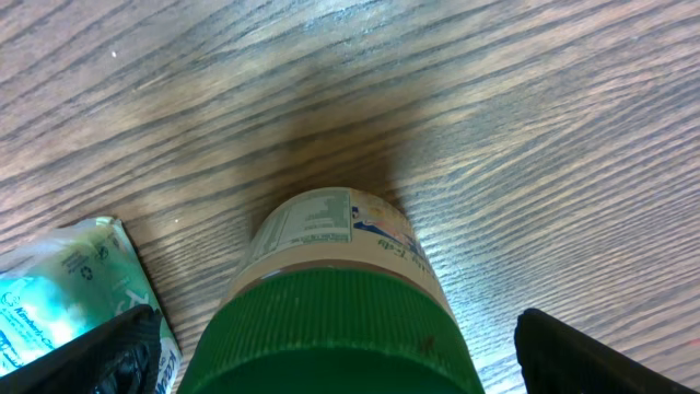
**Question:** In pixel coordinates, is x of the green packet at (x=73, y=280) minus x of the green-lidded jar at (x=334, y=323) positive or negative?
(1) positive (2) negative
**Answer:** 2

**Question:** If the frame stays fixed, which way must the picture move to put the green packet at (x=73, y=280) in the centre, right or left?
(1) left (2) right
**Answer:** 2

